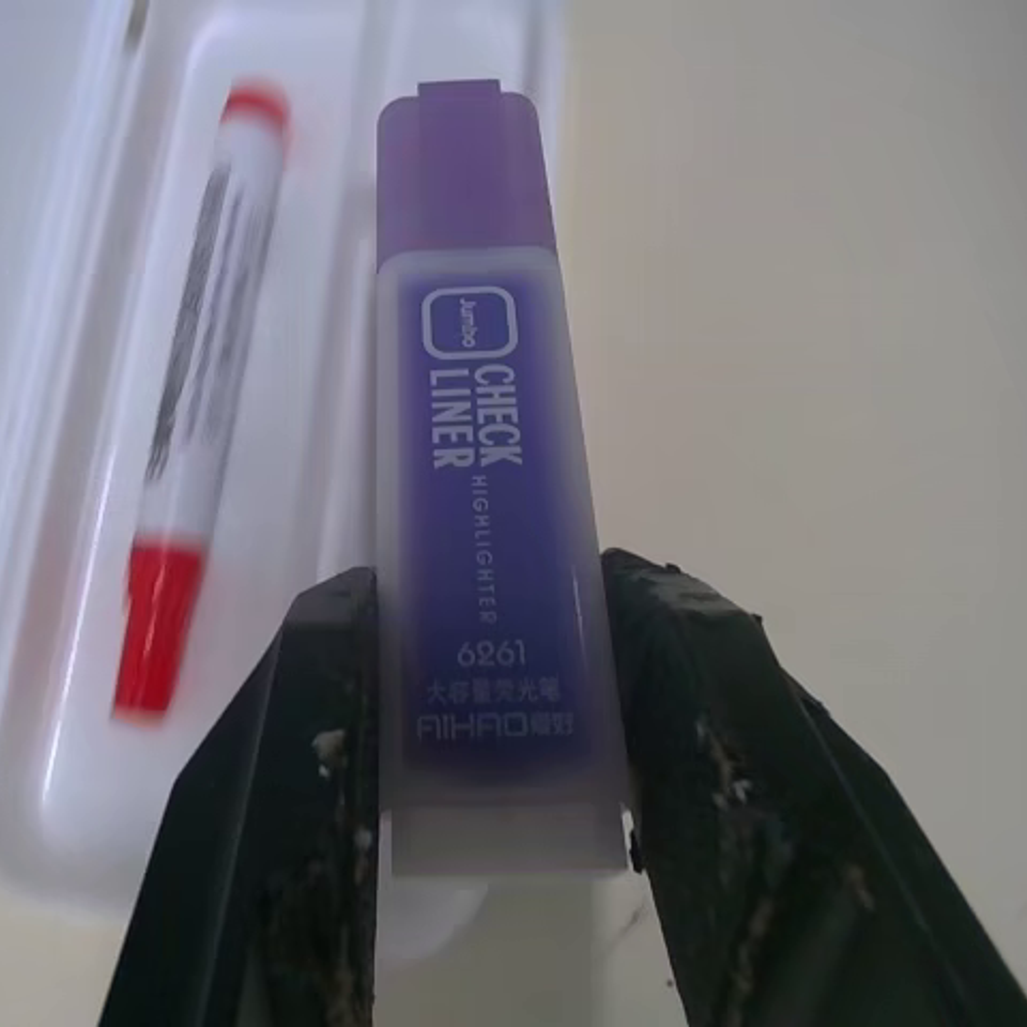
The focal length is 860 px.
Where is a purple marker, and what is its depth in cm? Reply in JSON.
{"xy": [501, 743], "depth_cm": 7.9}
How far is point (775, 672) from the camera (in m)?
0.07
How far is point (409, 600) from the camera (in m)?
0.09
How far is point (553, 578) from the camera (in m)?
0.08
